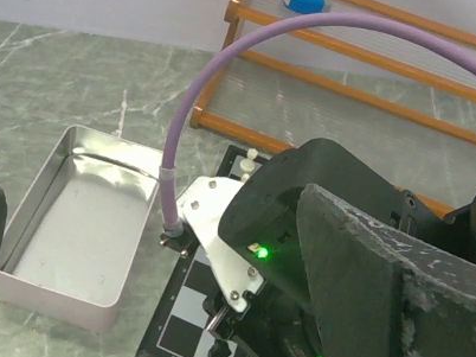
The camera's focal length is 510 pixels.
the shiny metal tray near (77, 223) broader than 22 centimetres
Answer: No
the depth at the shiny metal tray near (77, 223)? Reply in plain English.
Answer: The shiny metal tray near (77, 223) lies at roughly 528 millimetres from the camera.
